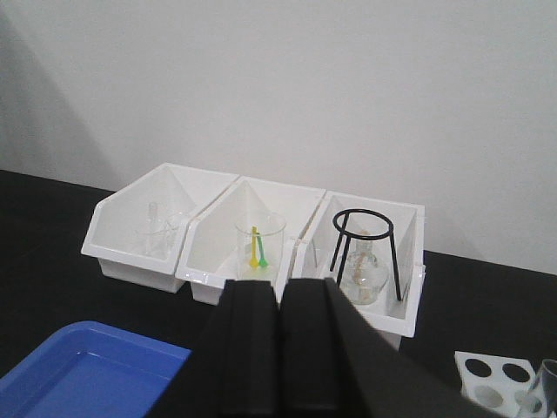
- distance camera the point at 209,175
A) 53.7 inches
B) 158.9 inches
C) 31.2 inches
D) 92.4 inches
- C)
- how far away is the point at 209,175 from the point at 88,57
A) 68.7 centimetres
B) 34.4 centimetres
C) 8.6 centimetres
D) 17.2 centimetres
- B)
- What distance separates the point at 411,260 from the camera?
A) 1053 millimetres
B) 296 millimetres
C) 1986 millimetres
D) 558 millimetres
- D)
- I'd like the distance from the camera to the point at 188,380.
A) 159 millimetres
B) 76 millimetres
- B)
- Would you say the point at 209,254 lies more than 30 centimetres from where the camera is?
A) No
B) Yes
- B)
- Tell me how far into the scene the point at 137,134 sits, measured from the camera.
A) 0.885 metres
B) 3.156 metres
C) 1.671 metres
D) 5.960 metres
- A)
